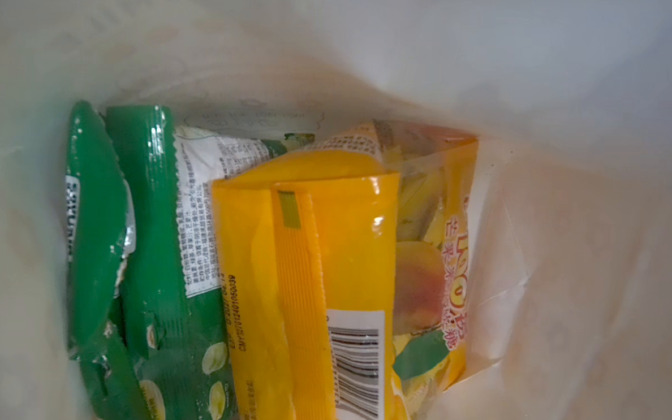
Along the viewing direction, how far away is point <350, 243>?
About 0.139m.
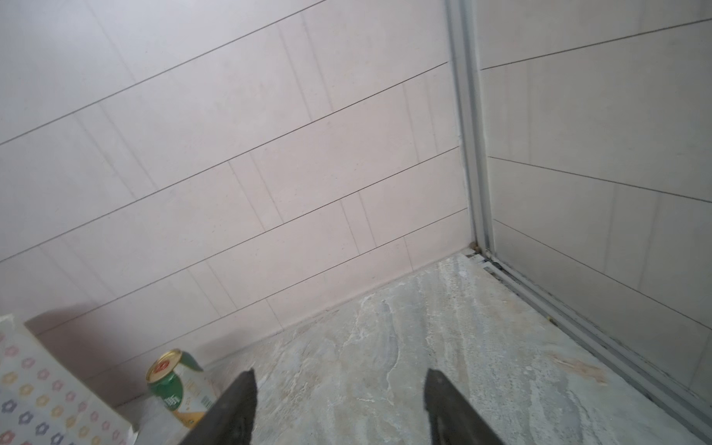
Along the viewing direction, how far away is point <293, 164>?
About 0.446m.
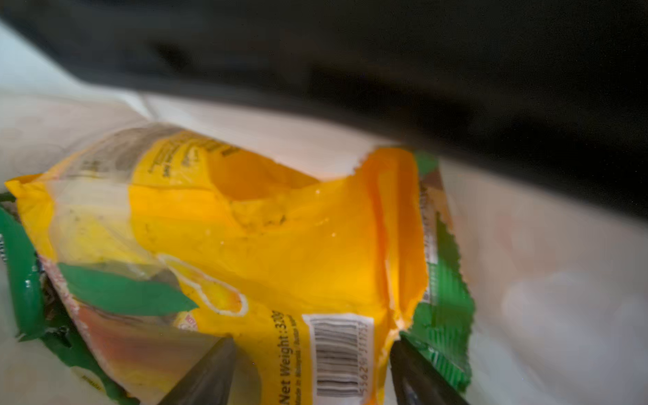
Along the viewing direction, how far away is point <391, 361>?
About 0.089m.
